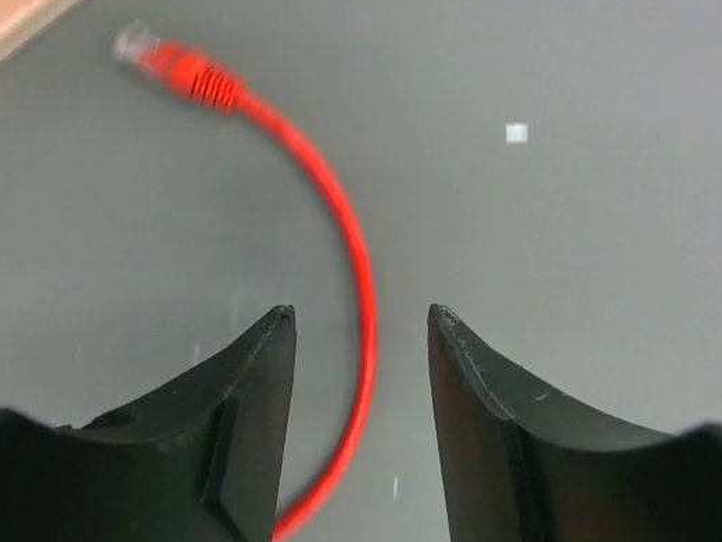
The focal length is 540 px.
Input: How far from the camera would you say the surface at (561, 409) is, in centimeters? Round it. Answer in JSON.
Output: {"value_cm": 8}
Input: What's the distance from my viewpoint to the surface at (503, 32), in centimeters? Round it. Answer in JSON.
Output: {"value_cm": 18}
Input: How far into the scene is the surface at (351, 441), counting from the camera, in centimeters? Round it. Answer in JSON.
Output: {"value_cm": 21}
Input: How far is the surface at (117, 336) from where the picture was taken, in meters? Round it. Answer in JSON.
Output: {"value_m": 0.20}
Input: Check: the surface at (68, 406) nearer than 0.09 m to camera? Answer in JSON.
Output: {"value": false}
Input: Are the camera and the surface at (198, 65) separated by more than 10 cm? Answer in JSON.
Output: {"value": true}
